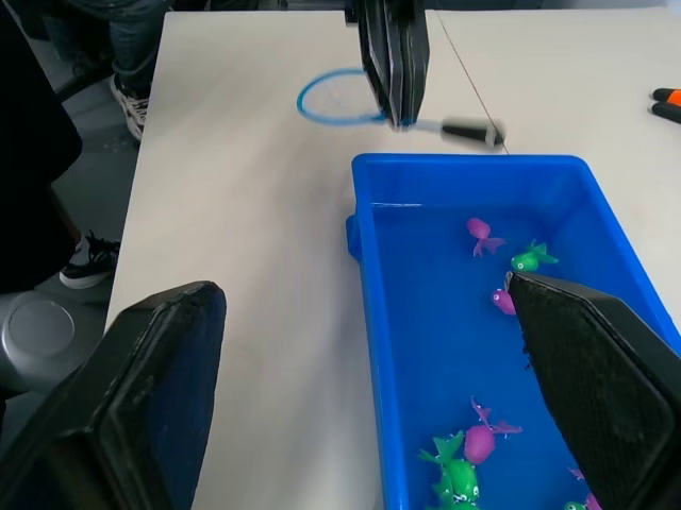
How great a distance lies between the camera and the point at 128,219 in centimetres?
38.1

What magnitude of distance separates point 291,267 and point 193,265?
84 millimetres

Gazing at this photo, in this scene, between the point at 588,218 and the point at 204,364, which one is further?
the point at 588,218

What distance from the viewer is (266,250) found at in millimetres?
368

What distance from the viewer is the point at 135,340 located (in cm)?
6.4

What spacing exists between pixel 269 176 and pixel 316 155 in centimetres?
5.6

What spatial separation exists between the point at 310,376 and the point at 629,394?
265mm

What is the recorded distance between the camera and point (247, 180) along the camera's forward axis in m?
0.412

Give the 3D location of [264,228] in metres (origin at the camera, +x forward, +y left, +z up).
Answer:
(0.380, 0.069, 0.021)

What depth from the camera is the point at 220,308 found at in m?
0.094

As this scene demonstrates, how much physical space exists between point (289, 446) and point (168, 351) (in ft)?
0.811

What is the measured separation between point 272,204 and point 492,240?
202 millimetres

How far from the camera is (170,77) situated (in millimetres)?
495

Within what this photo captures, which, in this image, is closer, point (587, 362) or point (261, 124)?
point (587, 362)

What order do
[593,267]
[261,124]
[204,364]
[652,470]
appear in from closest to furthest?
[652,470], [204,364], [593,267], [261,124]

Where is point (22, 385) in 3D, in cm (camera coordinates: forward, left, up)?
(36.6, 28.3, -12.0)

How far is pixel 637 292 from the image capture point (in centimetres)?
28.0

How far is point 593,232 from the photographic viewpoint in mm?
322

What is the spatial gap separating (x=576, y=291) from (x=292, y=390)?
256mm

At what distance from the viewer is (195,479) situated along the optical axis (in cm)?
7.2

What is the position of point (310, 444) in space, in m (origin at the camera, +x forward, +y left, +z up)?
(0.283, 0.021, -0.132)

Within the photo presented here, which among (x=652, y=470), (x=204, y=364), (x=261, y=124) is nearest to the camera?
(x=652, y=470)

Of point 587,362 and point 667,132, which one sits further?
point 667,132
